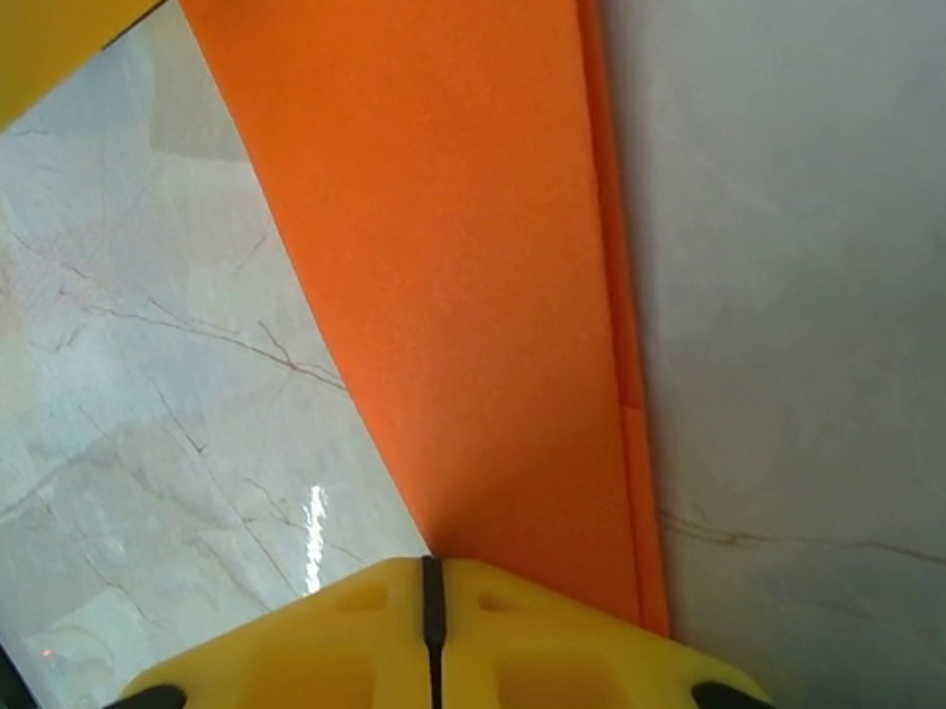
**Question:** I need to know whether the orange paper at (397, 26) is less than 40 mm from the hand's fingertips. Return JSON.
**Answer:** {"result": false}

